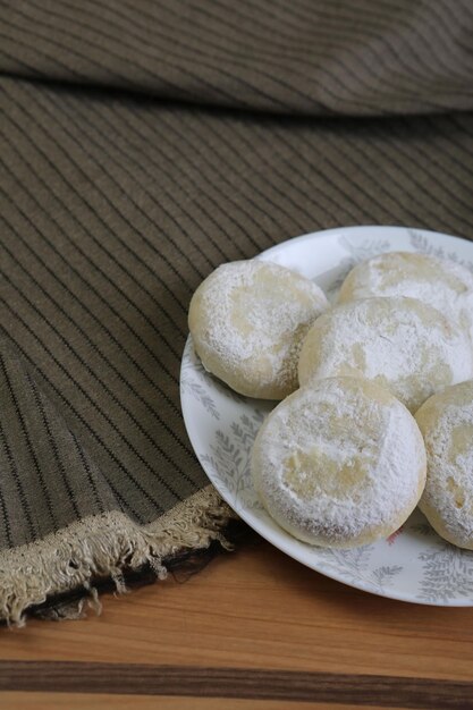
<question>How far away from the viewer does the spot at <399, 382> sit?</question>
<answer>58.1 centimetres.</answer>
<question>How far away from the viewer does the round cookie at pixel <339, 462> sit?</question>
<answer>54.1 centimetres.</answer>
<question>How far away from the viewer does the spot at <44, 234> sit?</question>
<answer>70.7 centimetres.</answer>
<question>How far away from the viewer does the spot at <294, 481> sit?</question>
<answer>54.3 centimetres.</answer>
<question>How far away from the viewer does the spot at <104, 450> sit?</question>
<answer>61.0 centimetres.</answer>
<question>What is the true 3D distance from the round cookie at pixel <339, 462> to the spot at <399, 382>?</question>
<answer>6.0 centimetres.</answer>
<question>Distance of the spot at <44, 234> relative to the spot at <104, 450>?</question>
<answer>15.5 centimetres.</answer>
